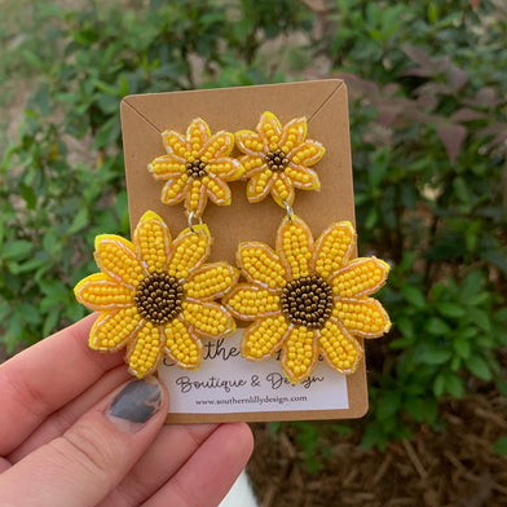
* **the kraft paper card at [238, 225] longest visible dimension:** 12.3 centimeters
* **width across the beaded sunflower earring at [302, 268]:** 6.0 centimeters
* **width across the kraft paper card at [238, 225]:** 8.3 centimeters
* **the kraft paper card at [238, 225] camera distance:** 35.6 centimeters
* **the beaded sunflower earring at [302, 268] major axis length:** 9.6 centimeters
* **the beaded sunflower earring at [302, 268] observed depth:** 34.7 centimeters
